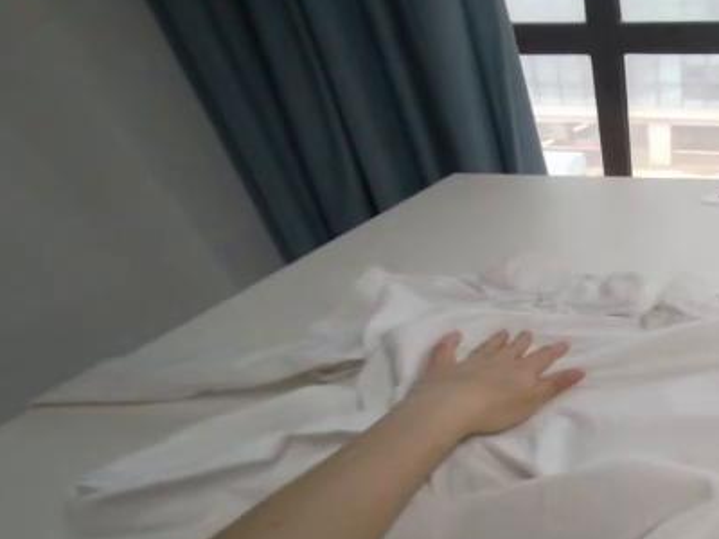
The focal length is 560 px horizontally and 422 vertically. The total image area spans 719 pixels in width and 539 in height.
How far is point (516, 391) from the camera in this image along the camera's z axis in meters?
0.379

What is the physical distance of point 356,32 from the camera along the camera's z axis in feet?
4.407

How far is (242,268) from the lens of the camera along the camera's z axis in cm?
172.5

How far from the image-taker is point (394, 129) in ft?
4.757

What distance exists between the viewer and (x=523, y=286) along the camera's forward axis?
601mm

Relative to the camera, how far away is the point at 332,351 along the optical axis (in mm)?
543

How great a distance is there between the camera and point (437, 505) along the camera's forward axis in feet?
0.995

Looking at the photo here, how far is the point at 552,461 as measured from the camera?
0.309 m
